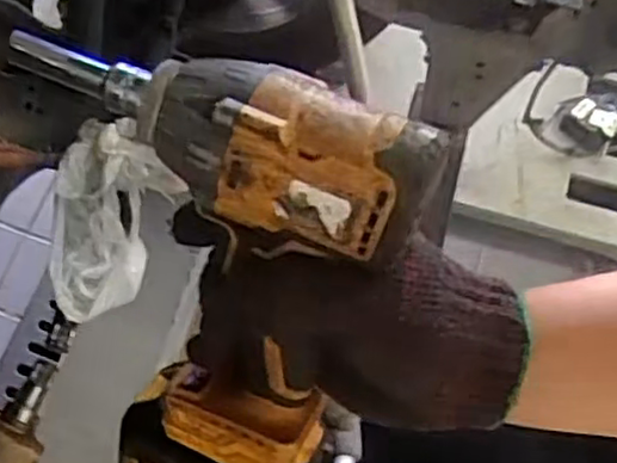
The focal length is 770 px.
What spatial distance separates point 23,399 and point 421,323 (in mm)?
607

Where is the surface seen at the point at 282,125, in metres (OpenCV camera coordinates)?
(-0.011, -0.040, 0.310)

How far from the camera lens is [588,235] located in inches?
56.60

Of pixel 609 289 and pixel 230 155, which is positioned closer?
pixel 230 155

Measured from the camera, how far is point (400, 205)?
30.8 centimetres

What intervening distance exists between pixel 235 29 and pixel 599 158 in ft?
2.132

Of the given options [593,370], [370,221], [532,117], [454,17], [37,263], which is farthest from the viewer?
[37,263]

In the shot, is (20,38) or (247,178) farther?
(20,38)

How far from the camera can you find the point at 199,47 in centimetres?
121.8

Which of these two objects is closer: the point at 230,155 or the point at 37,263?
the point at 230,155

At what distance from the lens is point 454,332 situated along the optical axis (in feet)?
1.101

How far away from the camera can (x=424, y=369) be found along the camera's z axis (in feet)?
1.122

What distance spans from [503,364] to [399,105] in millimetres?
1116

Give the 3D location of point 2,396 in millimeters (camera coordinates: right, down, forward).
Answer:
(-682, 368, 1616)

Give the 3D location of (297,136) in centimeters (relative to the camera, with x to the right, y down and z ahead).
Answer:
(-0.5, -3.6, 31.0)

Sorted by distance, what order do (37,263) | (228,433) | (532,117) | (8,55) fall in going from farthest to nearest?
(37,263) > (532,117) > (8,55) > (228,433)

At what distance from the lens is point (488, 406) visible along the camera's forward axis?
35.2 centimetres

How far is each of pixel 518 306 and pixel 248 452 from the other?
0.150 m

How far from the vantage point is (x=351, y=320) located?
333 millimetres

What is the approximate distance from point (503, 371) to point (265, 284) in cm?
10.6

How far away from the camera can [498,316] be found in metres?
0.341

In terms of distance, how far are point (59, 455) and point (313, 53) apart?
77.3 cm

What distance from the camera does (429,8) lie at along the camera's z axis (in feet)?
2.894
